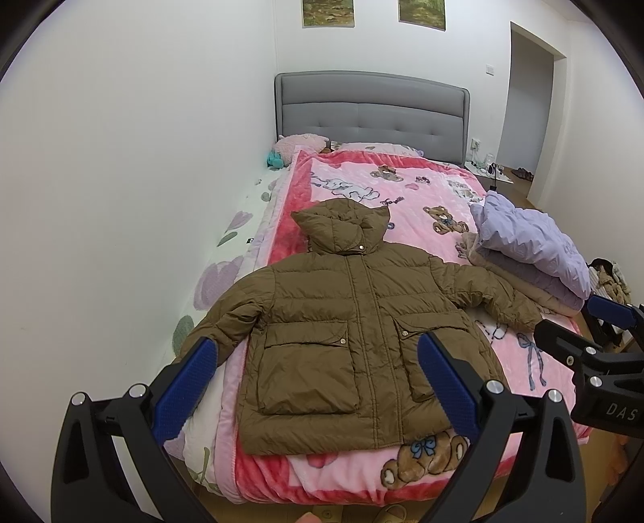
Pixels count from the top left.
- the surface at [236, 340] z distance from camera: 53.5 cm.
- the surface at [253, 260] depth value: 81.2 cm.
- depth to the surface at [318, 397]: 40.6 cm.
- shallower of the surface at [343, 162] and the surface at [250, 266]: The surface at [250, 266].
